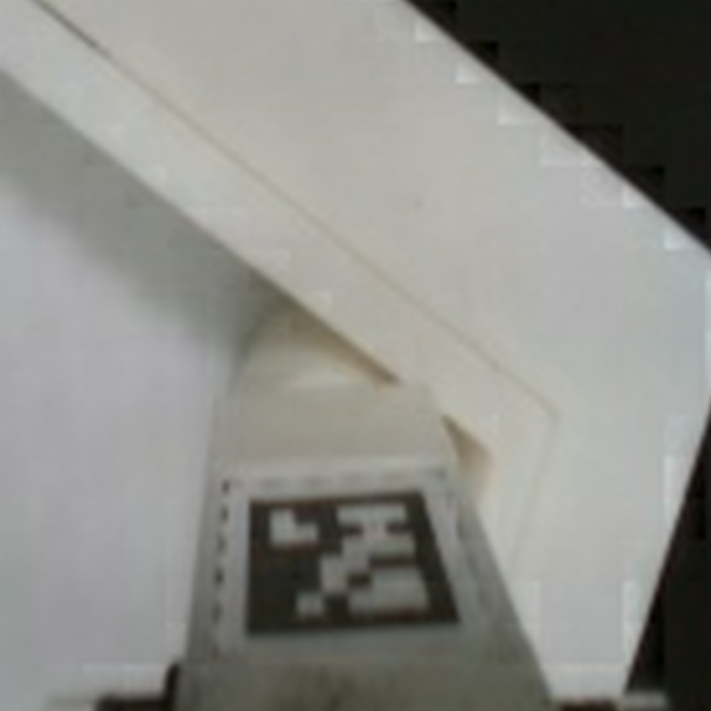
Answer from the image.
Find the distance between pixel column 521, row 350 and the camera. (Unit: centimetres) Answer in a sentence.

From where the picture was taken, pixel column 521, row 350 is about 11.8 cm away.

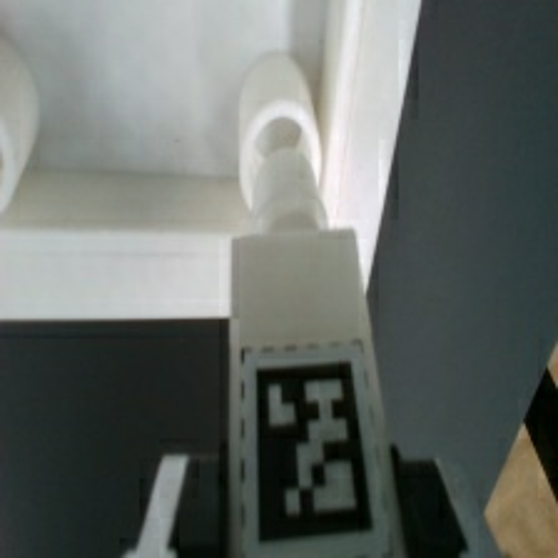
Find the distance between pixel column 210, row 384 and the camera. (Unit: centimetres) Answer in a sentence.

From where the picture was taken, pixel column 210, row 384 is about 23.8 cm away.

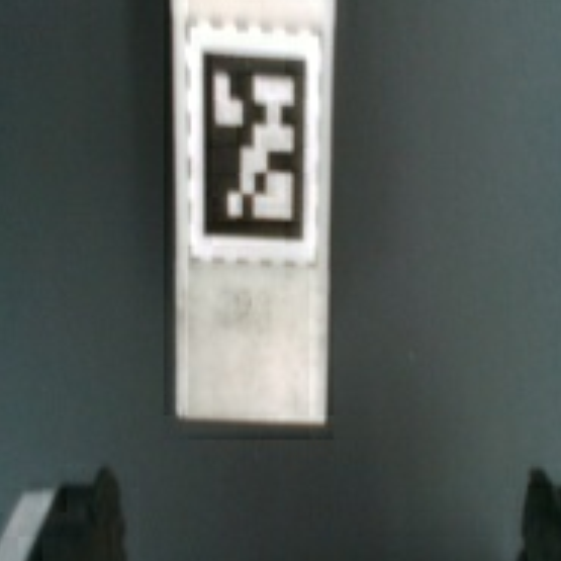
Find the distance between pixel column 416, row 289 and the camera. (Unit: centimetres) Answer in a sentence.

From where the picture was taken, pixel column 416, row 289 is about 12.4 cm away.

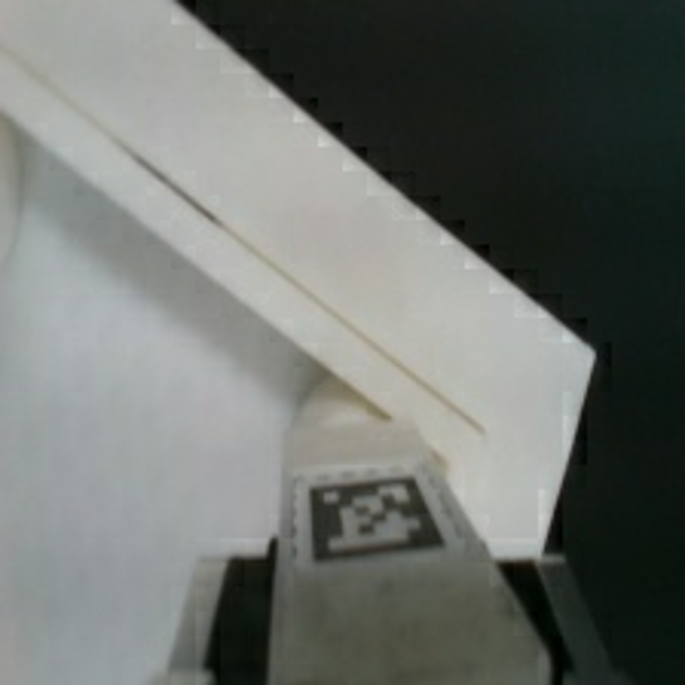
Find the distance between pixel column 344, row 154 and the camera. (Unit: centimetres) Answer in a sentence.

From where the picture was taken, pixel column 344, row 154 is about 11.0 cm away.

